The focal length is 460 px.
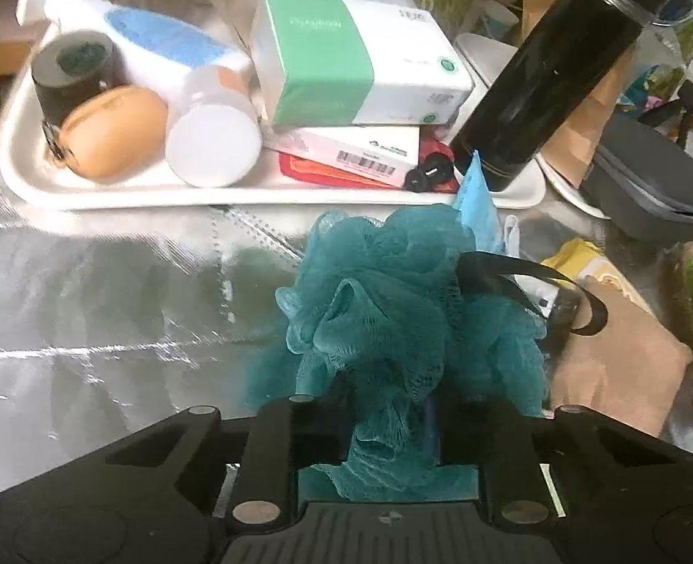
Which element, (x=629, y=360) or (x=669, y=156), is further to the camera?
(x=669, y=156)

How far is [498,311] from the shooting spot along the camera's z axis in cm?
14.1

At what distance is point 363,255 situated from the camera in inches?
5.81

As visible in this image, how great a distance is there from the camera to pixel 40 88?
210mm

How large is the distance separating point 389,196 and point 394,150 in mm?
32

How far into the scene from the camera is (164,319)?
0.22 meters

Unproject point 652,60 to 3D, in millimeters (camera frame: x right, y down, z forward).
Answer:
(408, -302, 456)

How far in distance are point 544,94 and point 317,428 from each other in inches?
11.60

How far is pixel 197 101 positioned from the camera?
21.6cm

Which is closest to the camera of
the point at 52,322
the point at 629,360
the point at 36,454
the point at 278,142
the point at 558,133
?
the point at 36,454

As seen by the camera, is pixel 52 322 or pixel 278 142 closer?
pixel 52 322

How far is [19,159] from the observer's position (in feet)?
0.70

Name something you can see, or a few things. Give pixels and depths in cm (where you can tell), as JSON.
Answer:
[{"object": "teal mesh bath pouf", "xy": [393, 306]}, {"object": "silver-covered bench", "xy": [87, 318], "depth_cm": 20.4}]

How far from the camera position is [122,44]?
0.25 m

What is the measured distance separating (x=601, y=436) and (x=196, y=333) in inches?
7.56

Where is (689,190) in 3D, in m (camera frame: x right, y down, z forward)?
(0.346, -0.092, 0.358)

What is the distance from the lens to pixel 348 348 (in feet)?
0.42

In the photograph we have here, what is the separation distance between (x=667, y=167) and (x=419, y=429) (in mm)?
431
